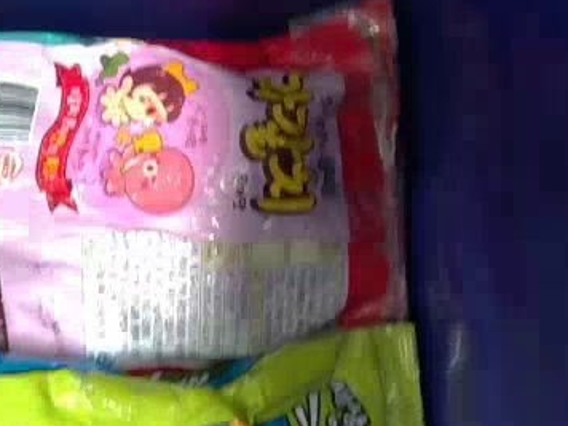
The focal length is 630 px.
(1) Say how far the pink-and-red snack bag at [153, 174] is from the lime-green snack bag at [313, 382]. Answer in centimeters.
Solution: 9.9
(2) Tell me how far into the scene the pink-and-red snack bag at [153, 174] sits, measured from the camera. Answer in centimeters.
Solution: 24.5
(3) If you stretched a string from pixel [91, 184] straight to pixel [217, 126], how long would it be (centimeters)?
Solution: 5.5
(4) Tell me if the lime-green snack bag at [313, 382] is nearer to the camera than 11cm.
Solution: no
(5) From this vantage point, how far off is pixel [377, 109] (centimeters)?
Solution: 27.2
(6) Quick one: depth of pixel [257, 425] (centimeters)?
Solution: 22.2
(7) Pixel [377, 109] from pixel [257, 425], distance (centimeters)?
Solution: 13.7
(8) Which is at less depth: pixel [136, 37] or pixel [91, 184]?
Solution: pixel [91, 184]
